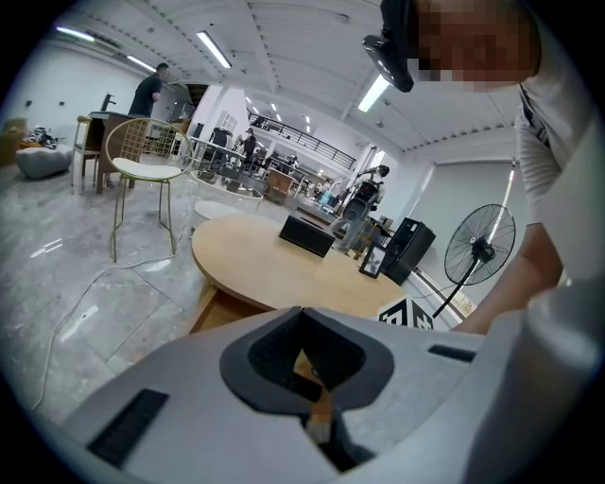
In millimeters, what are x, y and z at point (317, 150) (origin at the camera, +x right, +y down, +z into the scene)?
(651, -3436, 5175)

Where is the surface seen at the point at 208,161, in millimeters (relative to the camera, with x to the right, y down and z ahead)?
(-2690, -2219, 3471)

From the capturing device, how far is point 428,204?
2.226m

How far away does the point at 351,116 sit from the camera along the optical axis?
2872 mm

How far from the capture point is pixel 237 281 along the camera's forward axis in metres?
0.268

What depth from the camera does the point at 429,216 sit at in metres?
2.127

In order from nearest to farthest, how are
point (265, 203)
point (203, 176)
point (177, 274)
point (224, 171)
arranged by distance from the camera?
point (177, 274) → point (203, 176) → point (265, 203) → point (224, 171)

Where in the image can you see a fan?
(482, 250)

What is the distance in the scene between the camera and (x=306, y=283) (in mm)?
375

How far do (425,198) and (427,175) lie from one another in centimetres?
55.8

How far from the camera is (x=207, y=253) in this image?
28.9 cm

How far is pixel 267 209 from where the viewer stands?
8.933 feet

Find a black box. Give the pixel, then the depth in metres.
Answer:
(308, 234), 0.556 metres

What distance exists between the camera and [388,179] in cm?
368.9

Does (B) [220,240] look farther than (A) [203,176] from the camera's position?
No

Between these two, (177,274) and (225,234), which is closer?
(225,234)

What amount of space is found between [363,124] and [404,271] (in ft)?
11.672

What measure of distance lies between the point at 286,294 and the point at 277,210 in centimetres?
286.5

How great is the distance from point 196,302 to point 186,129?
5525mm
